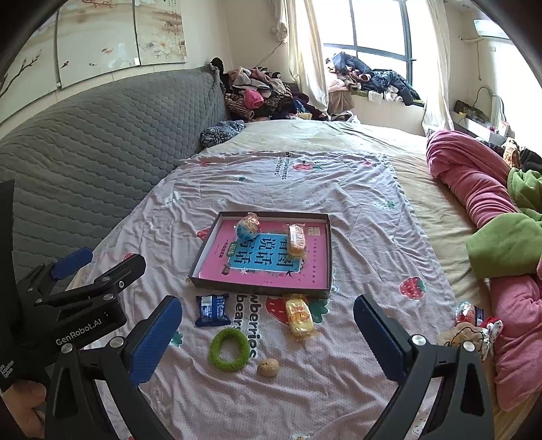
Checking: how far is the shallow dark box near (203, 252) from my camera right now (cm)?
~50.1 cm.

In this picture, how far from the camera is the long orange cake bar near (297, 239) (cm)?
~48.0 cm.

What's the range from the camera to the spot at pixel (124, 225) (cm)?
~61.0 cm.

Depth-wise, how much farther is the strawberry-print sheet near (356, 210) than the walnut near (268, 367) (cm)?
~28.1 cm.

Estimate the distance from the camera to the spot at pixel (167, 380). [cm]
~27.8 cm.

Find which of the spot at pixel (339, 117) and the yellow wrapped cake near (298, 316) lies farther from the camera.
The spot at pixel (339, 117).

